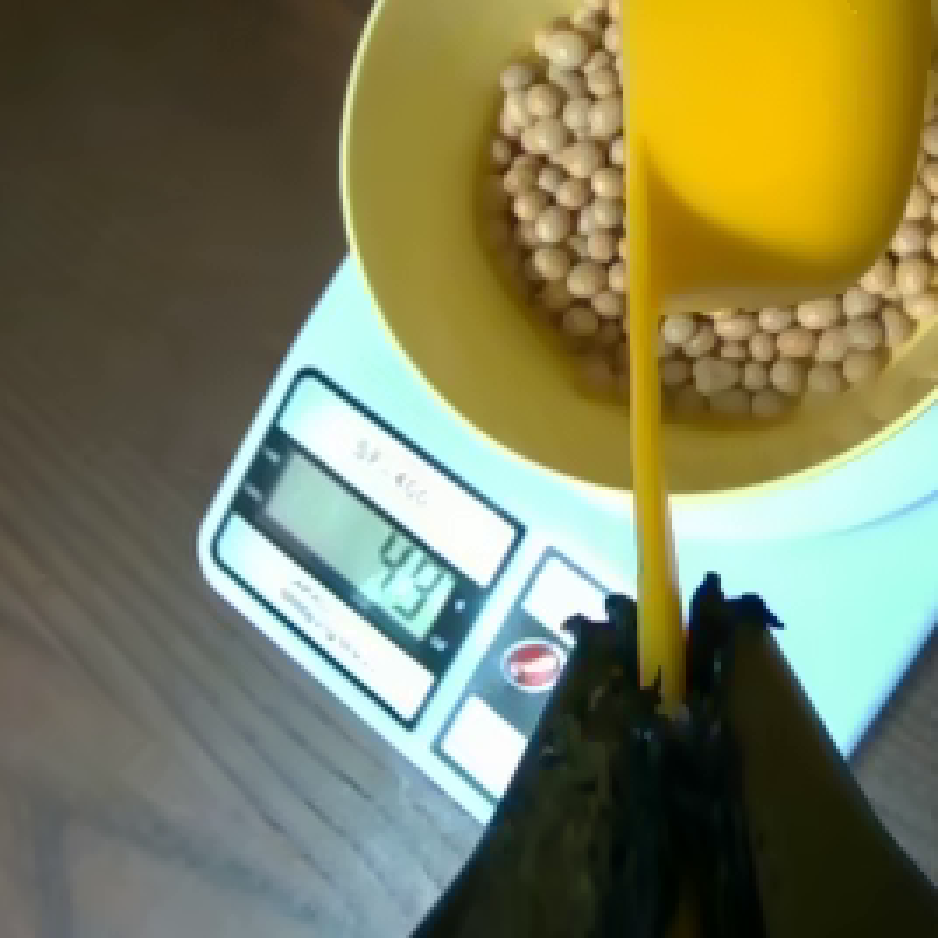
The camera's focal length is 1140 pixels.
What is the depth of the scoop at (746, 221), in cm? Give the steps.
Actual size ≈ 2.6 cm
Endpoints: (633, 224), (899, 219)
Apparent size = √((899 - 633)² + (224 - 219)²) = 266 px
Depth = focal length · actual size / apparent size = 1140 · 2.6 / 266 = 11.1 cm
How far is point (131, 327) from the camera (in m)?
0.304
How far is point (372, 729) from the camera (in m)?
0.270
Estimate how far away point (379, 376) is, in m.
0.256
